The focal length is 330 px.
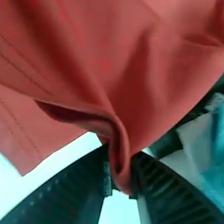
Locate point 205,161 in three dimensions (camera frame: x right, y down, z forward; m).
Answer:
(0.052, 0.028, 0.183)

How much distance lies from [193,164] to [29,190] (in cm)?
9.9

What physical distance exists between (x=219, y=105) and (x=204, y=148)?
0.026 metres

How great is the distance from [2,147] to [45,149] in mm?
23

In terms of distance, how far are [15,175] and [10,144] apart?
0.020 meters

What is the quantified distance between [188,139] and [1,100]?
107mm

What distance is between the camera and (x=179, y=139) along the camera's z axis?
0.206 meters

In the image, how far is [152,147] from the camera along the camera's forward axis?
203mm

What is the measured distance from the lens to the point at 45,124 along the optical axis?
7.78 inches

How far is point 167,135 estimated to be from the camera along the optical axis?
203mm

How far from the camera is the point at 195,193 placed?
0.102m

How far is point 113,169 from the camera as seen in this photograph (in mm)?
127

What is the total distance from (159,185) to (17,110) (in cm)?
11.0

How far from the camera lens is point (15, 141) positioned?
0.197 metres

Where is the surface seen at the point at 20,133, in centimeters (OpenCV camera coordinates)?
(-5.2, 1.2, 19.6)

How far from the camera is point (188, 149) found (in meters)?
0.190

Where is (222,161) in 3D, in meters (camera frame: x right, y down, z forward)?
(0.057, 0.026, 0.170)

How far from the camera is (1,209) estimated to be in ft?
0.678
